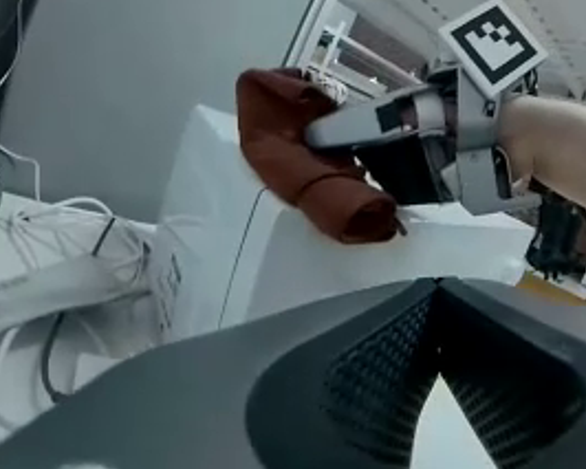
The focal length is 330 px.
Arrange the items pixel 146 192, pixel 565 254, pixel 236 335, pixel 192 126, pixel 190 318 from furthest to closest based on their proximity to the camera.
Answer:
pixel 565 254 → pixel 146 192 → pixel 192 126 → pixel 190 318 → pixel 236 335

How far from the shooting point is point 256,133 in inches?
9.93

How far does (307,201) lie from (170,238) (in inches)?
10.72

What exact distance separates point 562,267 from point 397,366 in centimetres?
400.3

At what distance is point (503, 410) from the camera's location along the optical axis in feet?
0.270

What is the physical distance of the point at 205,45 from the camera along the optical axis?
0.612 meters

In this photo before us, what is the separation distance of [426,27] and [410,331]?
4804mm

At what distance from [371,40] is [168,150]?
4153 mm

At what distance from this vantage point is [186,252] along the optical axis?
0.369 metres

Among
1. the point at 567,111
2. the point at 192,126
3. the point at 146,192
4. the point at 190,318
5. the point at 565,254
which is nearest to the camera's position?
the point at 567,111

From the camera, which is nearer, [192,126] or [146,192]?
[192,126]

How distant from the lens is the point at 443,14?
3.354m

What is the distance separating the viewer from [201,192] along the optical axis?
0.348 metres

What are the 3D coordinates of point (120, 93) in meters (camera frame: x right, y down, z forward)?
(-0.323, -0.224, 0.579)

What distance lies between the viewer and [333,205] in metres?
0.206

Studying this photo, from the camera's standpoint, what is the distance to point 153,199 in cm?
71.7

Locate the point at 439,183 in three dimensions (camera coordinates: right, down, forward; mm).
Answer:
(116, -37, 250)

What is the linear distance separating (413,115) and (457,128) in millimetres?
34

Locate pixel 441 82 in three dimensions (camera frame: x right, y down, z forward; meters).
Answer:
(0.101, -0.105, 0.201)

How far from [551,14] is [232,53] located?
139.39 inches

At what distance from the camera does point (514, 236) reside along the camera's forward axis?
1.357 ft

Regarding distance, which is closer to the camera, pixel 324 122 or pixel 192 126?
pixel 324 122

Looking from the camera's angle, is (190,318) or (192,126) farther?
(192,126)
